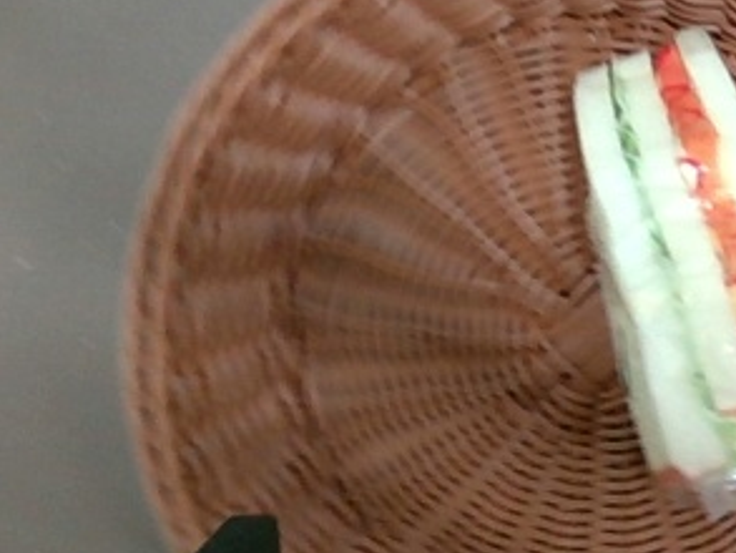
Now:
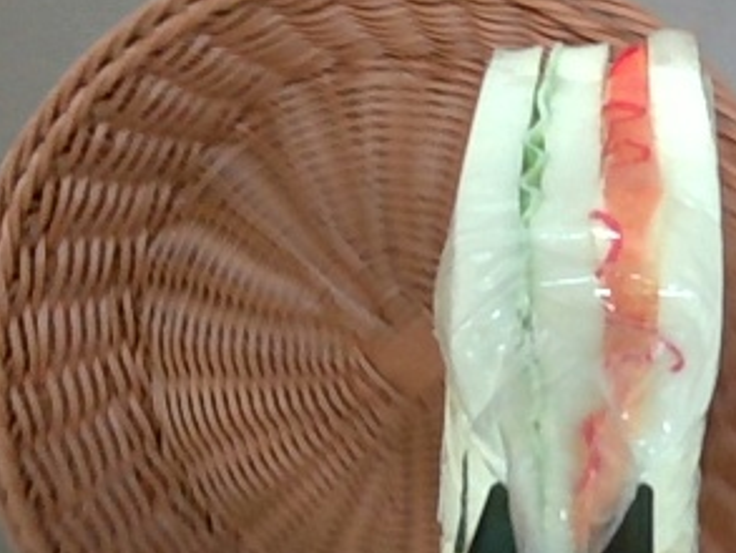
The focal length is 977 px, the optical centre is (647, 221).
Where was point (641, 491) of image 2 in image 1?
moved
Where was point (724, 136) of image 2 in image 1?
out of view
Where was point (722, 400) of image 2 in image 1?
out of view
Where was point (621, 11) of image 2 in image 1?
out of view
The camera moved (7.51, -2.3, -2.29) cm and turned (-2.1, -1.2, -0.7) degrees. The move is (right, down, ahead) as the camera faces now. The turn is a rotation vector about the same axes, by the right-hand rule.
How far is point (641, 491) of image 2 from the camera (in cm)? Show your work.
Match in image 1: it moved, so can't triangulate
Depth by eye: about 15.2 cm
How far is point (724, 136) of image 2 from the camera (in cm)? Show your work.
Match in image 1: out of view, so can't triangulate
Depth by eye: about 30.5 cm
